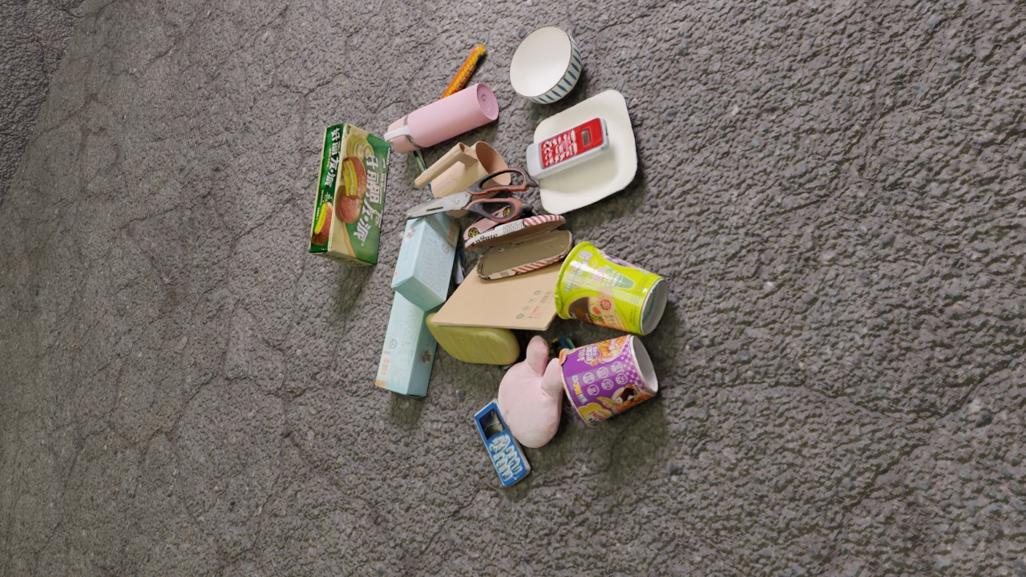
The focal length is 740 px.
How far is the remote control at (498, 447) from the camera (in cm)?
108.5
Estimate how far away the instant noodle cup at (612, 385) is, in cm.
95.8
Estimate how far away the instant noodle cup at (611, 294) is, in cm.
97.9
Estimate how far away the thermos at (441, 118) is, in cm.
124.7
